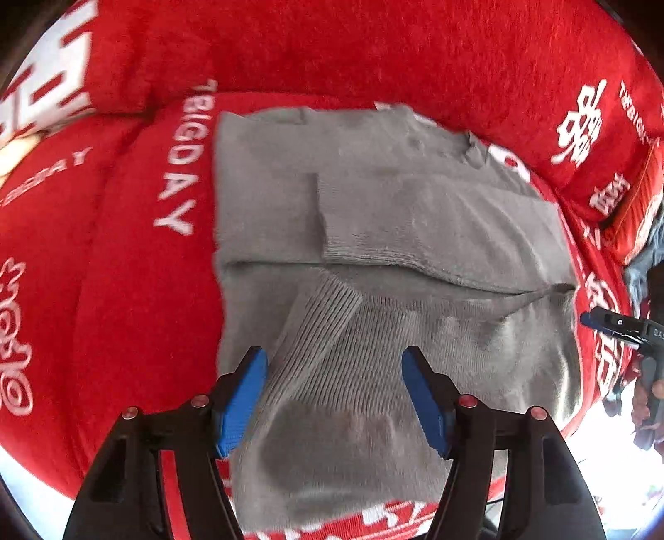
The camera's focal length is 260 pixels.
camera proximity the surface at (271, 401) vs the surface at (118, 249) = surface at (271, 401)
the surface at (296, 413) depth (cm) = 13
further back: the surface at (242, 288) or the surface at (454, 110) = surface at (454, 110)
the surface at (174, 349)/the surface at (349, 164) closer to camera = surface at (174, 349)
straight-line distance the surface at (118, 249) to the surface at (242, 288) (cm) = 13
